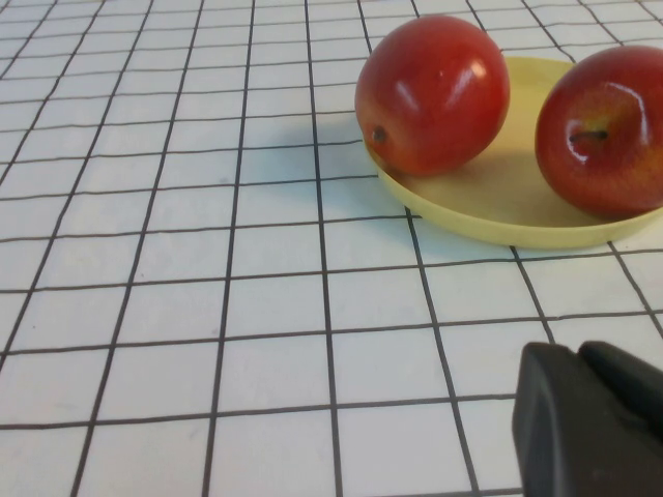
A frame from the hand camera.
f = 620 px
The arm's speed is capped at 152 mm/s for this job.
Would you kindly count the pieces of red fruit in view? There are two pieces of red fruit.
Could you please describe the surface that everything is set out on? It is a white surface marked with a grid of dark lines.
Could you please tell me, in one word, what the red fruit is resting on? Plate
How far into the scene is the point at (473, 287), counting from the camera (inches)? 11.7 inches.
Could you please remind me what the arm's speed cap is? 152 mm/s
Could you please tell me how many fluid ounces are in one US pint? 16 fluid ounces
